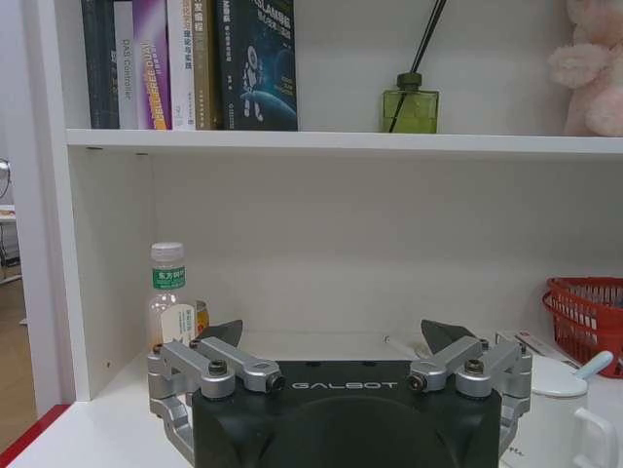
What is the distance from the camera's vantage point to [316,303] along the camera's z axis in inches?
27.51

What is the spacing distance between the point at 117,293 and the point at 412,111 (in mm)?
525

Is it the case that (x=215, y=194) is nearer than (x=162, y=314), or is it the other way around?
(x=162, y=314)

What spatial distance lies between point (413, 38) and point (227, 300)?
55.3 cm

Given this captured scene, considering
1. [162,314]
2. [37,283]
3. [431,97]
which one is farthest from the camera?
[37,283]

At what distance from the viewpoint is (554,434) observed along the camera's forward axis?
0.36m

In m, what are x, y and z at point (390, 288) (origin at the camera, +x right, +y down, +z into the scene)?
(0.142, 0.086, 0.694)

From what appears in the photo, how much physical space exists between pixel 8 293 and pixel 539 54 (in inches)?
152.37

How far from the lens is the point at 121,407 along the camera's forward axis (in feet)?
1.55

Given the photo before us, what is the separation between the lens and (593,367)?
339 millimetres

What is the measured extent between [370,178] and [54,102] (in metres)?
0.47

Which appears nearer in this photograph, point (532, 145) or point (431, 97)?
point (532, 145)

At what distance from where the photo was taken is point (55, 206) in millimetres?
632

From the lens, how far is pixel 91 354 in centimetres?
48.3

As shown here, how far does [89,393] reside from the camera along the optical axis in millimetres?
477

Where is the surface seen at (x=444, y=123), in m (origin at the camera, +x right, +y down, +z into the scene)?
(0.224, -0.201, 0.647)

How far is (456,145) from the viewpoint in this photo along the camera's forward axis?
1.404 feet

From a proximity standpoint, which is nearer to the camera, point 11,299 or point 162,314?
point 162,314

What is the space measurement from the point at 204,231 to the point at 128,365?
245 mm

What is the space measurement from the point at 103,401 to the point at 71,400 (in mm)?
349

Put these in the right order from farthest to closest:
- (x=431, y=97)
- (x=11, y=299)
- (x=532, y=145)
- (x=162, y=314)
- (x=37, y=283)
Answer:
(x=11, y=299) → (x=37, y=283) → (x=431, y=97) → (x=162, y=314) → (x=532, y=145)

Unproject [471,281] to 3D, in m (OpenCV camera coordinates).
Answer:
(0.289, 0.073, 0.692)

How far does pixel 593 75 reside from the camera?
530mm
